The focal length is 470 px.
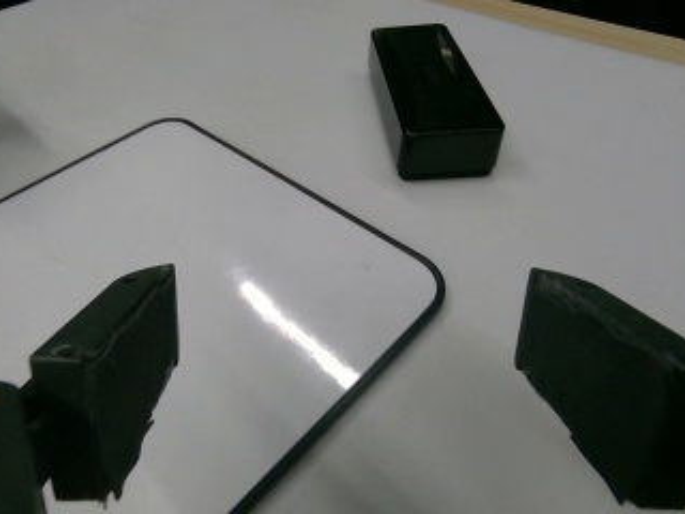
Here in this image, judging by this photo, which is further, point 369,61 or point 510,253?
point 369,61

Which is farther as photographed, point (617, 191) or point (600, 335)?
point (617, 191)

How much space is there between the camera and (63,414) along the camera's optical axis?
0.061 meters

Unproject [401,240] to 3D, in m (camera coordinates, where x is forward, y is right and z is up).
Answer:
(0.215, 0.026, 0.007)

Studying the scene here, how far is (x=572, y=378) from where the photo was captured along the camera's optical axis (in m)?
0.086

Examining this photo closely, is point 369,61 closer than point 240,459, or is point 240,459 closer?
point 240,459

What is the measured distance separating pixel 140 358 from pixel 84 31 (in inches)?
16.89

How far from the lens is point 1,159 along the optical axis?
259mm

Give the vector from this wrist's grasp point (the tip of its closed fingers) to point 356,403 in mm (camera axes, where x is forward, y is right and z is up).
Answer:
(49, 6, -44)

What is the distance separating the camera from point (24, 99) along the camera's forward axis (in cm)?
30.9

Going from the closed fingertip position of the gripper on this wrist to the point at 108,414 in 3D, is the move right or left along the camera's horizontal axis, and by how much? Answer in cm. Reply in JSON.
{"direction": "left", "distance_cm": 3.2}

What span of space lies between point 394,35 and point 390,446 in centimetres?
24.5

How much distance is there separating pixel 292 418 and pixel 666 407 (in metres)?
0.112

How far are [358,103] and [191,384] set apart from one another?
205 mm

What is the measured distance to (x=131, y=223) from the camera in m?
0.218

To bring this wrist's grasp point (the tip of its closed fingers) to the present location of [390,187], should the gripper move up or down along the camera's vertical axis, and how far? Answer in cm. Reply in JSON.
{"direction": "up", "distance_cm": 4.2}

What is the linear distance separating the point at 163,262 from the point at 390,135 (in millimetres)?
137

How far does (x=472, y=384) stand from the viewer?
0.168 m

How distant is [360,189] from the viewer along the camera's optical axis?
9.44 inches

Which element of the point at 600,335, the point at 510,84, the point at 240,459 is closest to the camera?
the point at 600,335

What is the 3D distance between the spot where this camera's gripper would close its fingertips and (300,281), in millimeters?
83

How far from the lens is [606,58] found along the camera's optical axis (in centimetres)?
33.1

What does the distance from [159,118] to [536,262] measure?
23.3 cm

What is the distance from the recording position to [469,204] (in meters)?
0.231

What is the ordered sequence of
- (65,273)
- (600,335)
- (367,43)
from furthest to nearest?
(367,43) → (65,273) → (600,335)

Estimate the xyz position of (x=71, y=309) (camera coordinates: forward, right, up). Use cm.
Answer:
(18.4, -11.3, -2.2)

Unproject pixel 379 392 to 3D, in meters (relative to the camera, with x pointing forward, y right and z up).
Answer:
(0.165, 0.013, -0.048)
